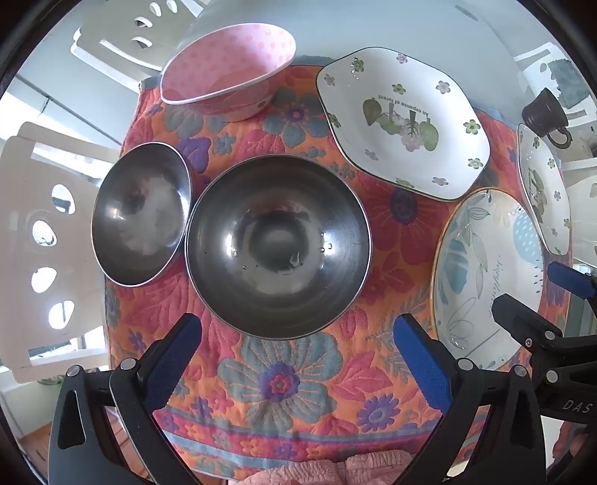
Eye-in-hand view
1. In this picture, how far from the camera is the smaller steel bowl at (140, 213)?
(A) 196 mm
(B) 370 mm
(A)
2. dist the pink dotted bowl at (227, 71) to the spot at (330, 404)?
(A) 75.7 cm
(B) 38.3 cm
(B)
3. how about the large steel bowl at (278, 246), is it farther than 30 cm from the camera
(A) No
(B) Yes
(A)
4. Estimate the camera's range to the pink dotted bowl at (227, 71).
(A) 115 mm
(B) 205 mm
(B)
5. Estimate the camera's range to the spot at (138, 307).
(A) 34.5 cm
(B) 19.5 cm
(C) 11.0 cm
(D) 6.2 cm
(B)
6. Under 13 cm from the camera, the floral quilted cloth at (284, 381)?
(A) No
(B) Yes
(A)
